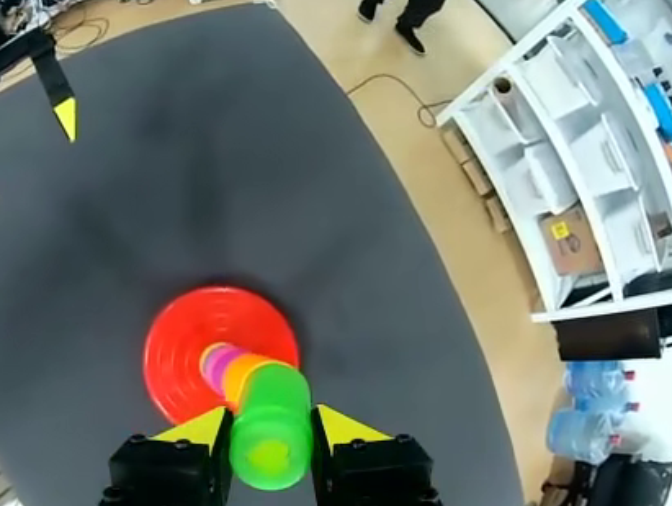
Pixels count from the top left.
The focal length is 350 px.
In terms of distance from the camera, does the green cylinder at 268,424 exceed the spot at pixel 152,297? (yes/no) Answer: No.
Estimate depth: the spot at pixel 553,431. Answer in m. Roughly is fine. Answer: 1.48 m.
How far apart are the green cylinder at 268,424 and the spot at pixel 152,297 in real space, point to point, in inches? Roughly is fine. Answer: 13 in.
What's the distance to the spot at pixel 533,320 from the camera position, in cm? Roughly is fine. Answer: 158 cm.
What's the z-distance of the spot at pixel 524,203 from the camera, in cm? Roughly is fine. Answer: 135 cm.
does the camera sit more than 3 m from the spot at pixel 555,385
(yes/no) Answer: No.
